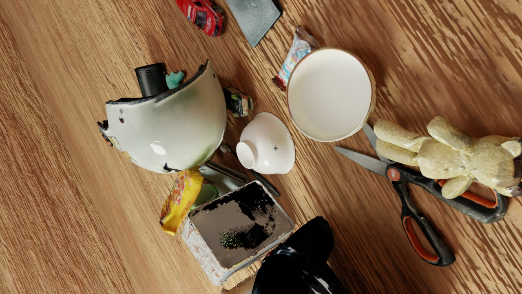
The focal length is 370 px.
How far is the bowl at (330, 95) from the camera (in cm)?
47.0
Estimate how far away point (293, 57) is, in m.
0.529
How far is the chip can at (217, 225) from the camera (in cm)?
82.7
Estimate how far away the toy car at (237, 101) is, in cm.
68.6
